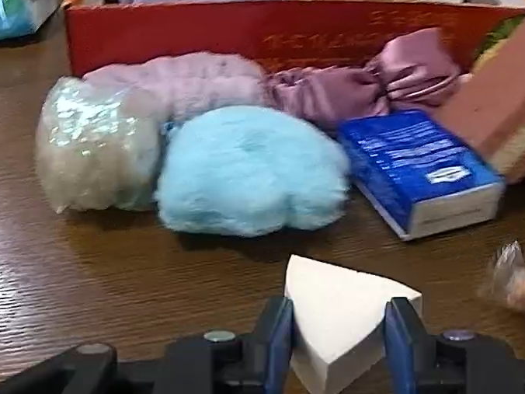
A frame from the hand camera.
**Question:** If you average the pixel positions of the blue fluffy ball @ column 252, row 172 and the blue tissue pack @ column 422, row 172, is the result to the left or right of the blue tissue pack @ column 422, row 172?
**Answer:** left

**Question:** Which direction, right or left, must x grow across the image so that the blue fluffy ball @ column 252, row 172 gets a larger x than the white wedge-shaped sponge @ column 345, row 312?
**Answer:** left

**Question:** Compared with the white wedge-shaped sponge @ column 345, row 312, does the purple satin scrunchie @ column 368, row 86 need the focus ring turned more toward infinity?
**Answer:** yes

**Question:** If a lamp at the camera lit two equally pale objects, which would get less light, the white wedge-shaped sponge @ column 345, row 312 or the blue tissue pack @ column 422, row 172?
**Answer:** the blue tissue pack

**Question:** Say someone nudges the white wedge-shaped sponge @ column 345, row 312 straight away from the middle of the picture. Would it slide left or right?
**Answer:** right

